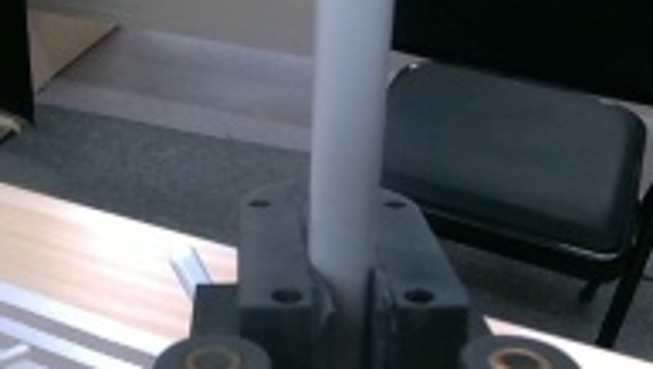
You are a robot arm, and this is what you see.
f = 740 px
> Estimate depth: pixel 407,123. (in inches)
About 43 in.
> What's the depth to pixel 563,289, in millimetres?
About 1451 mm.
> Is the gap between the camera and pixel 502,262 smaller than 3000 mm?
Yes.
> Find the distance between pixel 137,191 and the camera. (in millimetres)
About 1630 mm.
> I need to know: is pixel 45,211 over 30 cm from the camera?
Yes.
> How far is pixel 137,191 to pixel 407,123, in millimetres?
About 768 mm.
